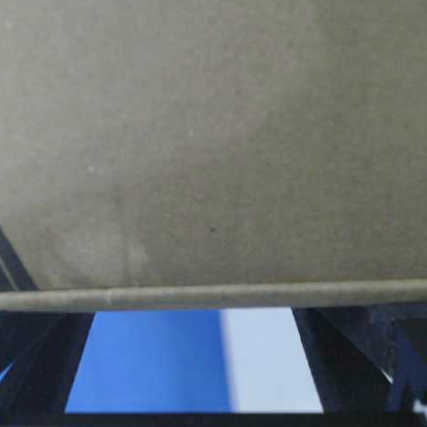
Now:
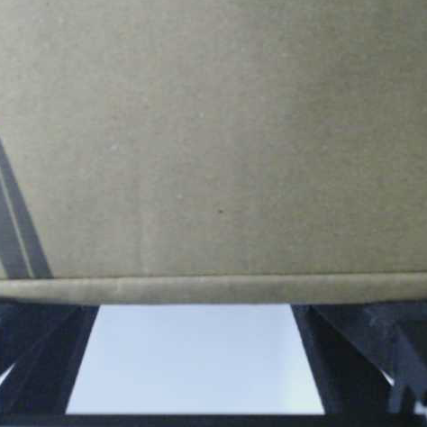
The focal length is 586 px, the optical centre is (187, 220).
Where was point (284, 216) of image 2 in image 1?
moved
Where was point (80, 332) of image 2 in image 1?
on the gripper
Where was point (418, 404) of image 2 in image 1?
on the gripper
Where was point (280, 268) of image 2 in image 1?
moved
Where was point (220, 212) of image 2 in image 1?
moved
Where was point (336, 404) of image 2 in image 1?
on the gripper
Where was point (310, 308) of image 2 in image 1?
on the gripper
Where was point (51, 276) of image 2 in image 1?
moved
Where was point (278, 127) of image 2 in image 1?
moved
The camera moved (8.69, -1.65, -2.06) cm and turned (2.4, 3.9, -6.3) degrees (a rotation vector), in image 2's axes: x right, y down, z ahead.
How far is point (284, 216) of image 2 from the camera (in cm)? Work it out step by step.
Match in image 1: it moved, so can't triangulate
Estimated depth ≈ 8.8 cm
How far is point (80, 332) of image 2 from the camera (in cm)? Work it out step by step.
Match in image 1: it moves with the camera, so can't triangulate
Estimated depth ≈ 13.4 cm
